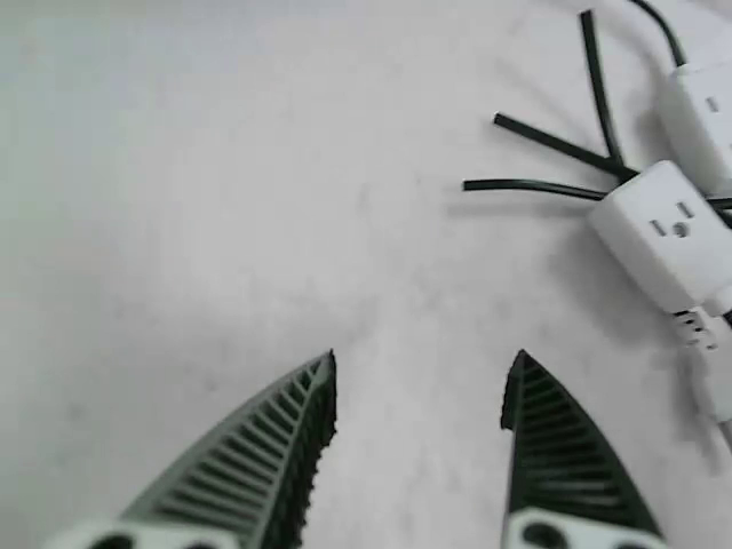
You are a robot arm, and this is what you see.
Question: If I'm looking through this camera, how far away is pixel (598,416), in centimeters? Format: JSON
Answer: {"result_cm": 18.9}

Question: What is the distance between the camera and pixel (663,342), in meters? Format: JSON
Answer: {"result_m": 0.194}

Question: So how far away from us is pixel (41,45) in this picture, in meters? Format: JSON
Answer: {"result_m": 0.265}

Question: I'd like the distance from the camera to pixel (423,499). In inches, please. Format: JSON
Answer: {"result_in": 7.4}

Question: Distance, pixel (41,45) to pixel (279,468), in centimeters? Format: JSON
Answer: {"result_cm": 27.7}

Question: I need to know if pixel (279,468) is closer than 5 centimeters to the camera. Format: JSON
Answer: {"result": false}

